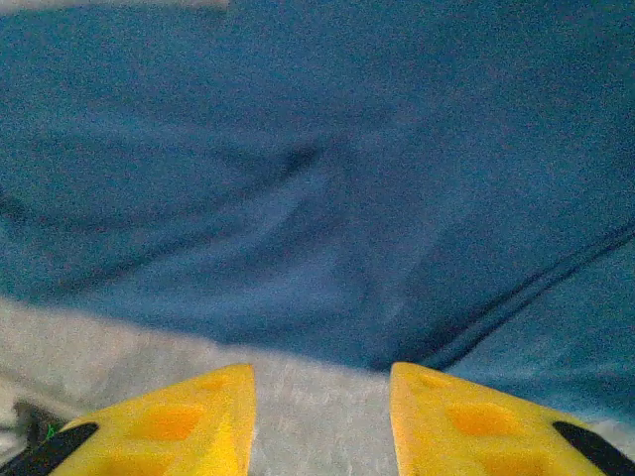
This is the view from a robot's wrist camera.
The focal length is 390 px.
Determine the distance from the spot at (575, 193) to the spot at (194, 234). I need it in centimetres. Use a full sentence.
The spot at (575, 193) and the spot at (194, 234) are 20 cm apart.
Need to know the nearer one: the spot at (107, 418) or the spot at (575, 193). Use a full sentence.
Measured from the camera, the closer of the spot at (107, 418) and the spot at (575, 193) is the spot at (107, 418).
Camera distance of the spot at (515, 81) (centimetres)? Use a full sentence.
The scene depth at the spot at (515, 81) is 14 cm.
